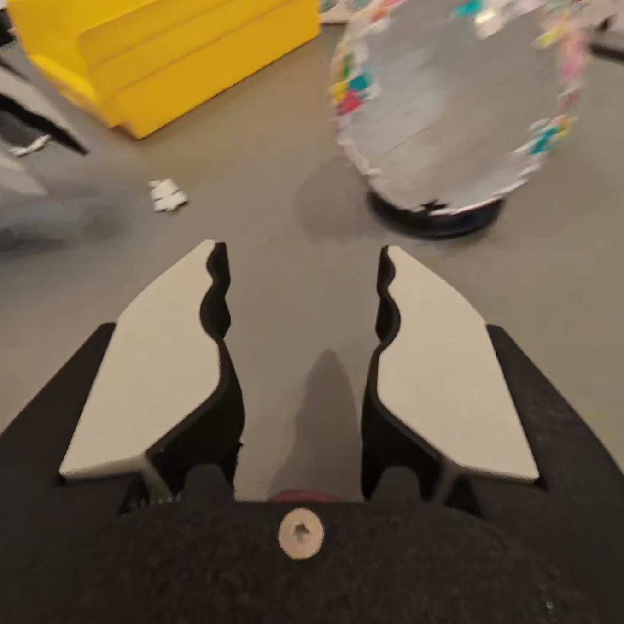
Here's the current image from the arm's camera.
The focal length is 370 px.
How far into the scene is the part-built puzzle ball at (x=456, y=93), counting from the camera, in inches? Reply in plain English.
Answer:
Somewhere near 6.5 in.
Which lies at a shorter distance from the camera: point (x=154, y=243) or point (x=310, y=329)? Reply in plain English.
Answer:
Pretty sure it's point (x=310, y=329).
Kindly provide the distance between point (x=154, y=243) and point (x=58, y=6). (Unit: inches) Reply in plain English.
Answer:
It comes to 14.3 in.
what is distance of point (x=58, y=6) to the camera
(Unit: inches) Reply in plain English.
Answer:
15.3 in.
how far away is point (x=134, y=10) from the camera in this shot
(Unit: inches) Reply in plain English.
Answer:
Roughly 11.1 in from the viewpoint.
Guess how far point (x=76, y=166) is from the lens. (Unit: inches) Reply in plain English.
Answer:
13.8 in or so.
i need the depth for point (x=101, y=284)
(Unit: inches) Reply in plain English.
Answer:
10.3 in from the camera.
